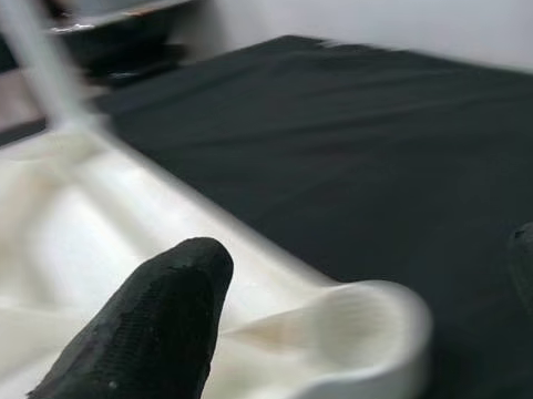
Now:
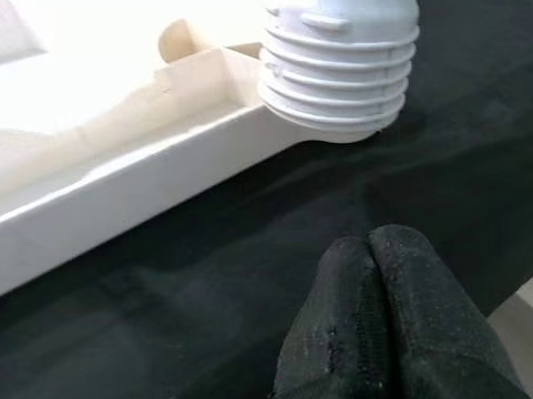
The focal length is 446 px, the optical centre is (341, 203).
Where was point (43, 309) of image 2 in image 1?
out of view
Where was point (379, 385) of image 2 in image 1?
on the gripper
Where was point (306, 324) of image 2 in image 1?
on the gripper
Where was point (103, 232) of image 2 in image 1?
out of view
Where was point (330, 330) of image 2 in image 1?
on the gripper
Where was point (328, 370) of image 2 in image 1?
on the gripper
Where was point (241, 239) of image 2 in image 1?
out of view
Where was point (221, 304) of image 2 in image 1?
out of view
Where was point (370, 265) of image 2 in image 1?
on the gripper
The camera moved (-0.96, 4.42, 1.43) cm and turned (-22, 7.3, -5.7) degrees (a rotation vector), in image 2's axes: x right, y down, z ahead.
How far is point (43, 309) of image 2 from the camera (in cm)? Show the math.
Match in image 1: out of view, so can't triangulate
Depth by eye ≈ 18.1 cm
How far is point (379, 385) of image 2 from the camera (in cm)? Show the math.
Match in image 1: it moves with the camera, so can't triangulate
Depth by eye ≈ 6.0 cm
